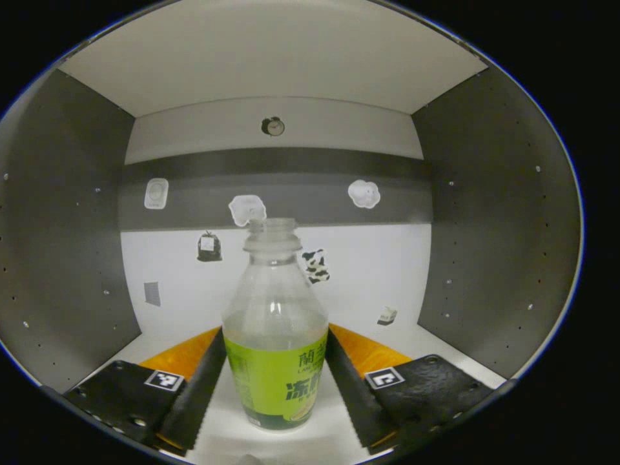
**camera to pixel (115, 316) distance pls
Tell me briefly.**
Roughly 6.8 inches from the viewpoint.

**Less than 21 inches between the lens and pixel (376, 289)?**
yes

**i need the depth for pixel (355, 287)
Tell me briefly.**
Depth: 11.4 inches.

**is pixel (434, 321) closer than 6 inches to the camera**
no

